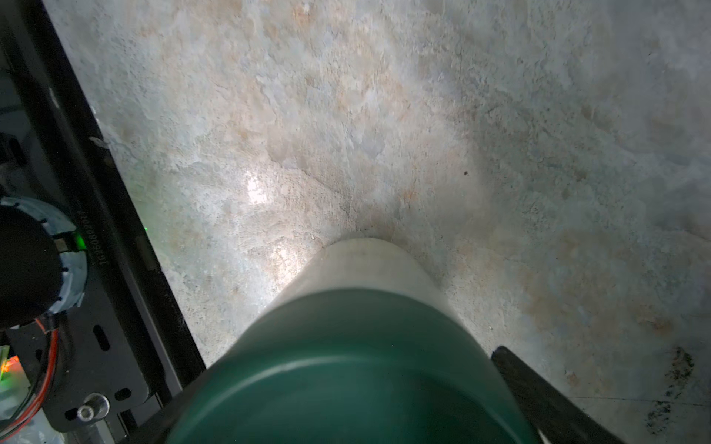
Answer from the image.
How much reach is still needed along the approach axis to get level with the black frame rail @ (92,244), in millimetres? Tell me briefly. About 64 mm, forward only.
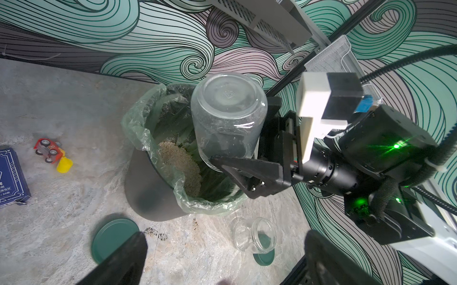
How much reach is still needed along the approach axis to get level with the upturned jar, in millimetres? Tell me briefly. About 88 mm, forward only.
